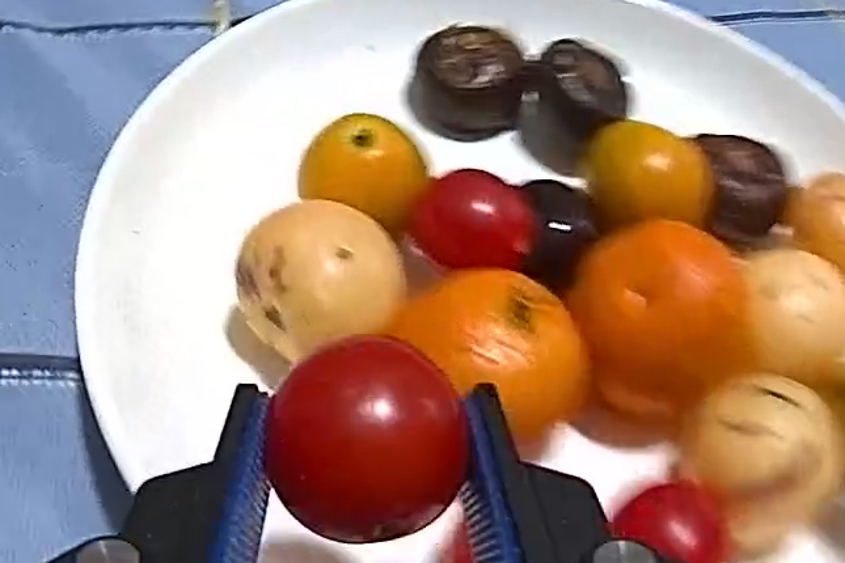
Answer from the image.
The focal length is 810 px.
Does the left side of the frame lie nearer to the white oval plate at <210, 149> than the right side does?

Yes.

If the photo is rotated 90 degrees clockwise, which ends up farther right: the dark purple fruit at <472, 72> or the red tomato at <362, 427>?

The dark purple fruit.

